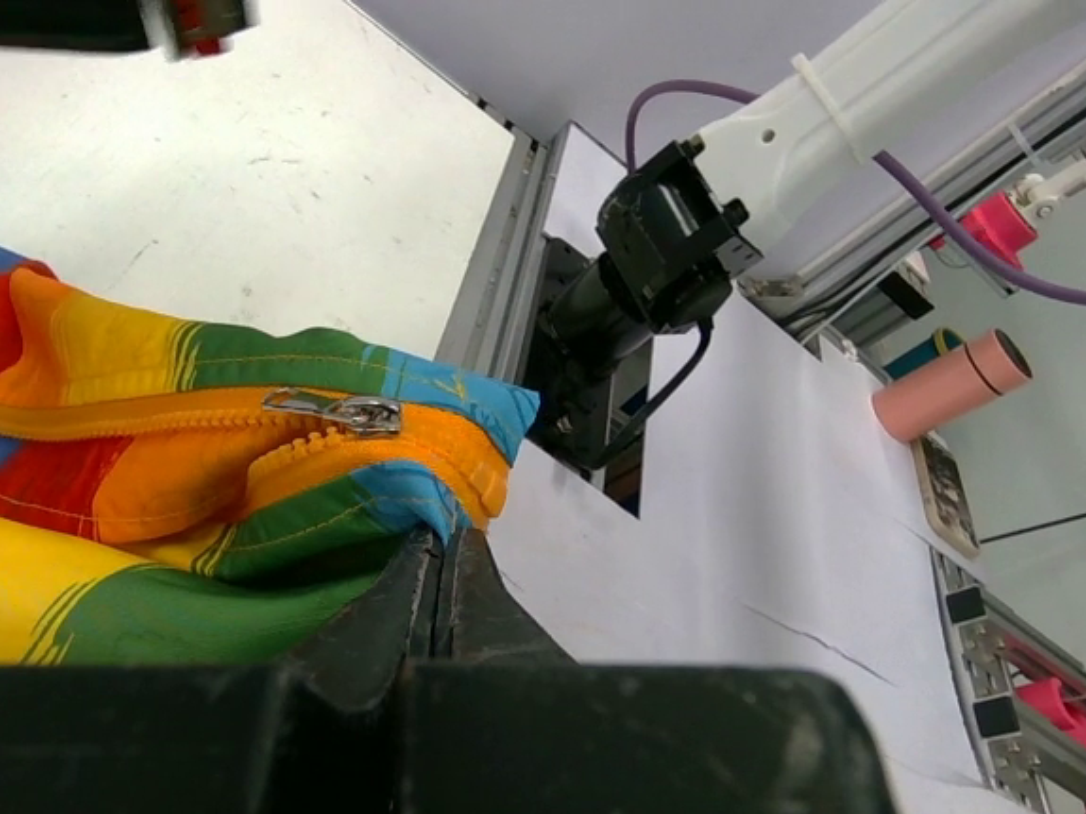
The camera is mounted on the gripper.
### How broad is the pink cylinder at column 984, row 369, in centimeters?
Something like 6.0 centimeters.

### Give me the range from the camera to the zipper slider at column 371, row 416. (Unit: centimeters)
The depth is 15.0 centimeters.

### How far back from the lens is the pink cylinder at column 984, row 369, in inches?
Depth: 28.8 inches.

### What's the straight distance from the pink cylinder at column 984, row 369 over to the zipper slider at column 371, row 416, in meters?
approx 0.790 meters

